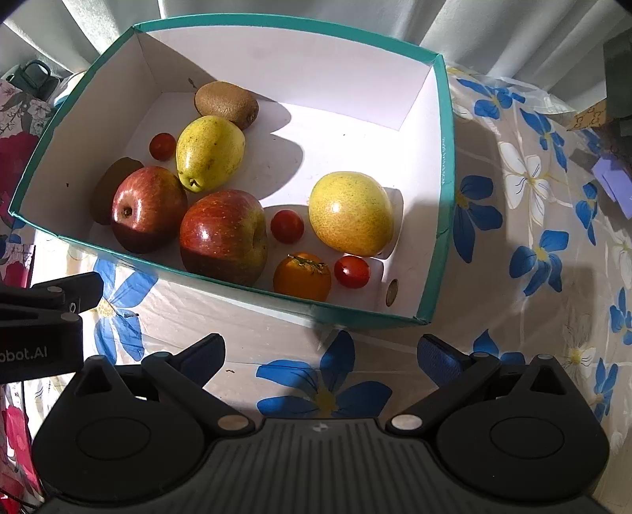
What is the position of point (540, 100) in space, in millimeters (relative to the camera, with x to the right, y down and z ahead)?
(351, -264, 313)

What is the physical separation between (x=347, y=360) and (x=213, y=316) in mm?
112

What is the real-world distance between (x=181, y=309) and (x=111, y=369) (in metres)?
0.16

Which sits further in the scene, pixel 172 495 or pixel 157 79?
pixel 157 79

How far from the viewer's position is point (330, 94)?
0.25 m

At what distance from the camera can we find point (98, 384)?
65 mm

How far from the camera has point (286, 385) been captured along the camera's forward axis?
0.22 m

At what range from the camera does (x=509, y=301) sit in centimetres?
24.4

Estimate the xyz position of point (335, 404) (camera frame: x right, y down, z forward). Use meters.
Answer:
(0.012, 0.109, 0.215)

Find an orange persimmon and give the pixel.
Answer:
(302, 277)

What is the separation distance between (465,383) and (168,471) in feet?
0.24

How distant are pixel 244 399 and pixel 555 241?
1.179 ft

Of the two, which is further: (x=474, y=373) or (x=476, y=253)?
(x=476, y=253)

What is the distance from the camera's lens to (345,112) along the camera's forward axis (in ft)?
0.88

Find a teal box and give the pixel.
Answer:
(233, 283)

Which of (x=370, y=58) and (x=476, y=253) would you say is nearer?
(x=370, y=58)

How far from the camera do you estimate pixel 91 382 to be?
64 millimetres

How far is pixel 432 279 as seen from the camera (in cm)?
13.5

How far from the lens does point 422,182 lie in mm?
190
